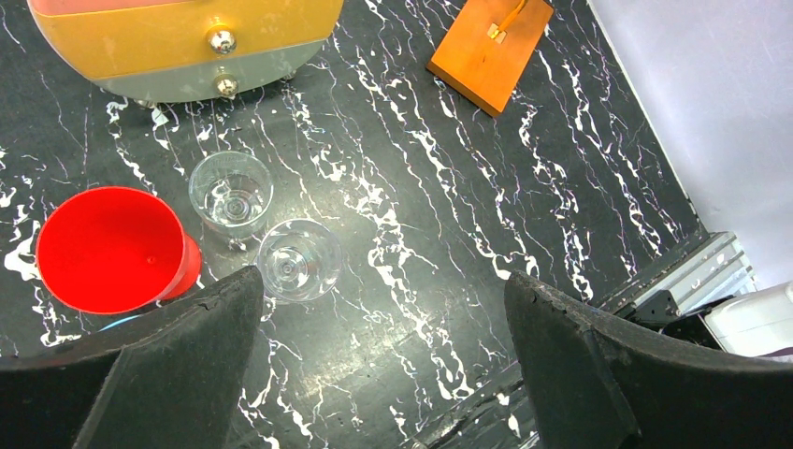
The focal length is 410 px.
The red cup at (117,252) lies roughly 283 millimetres from the fingertips.
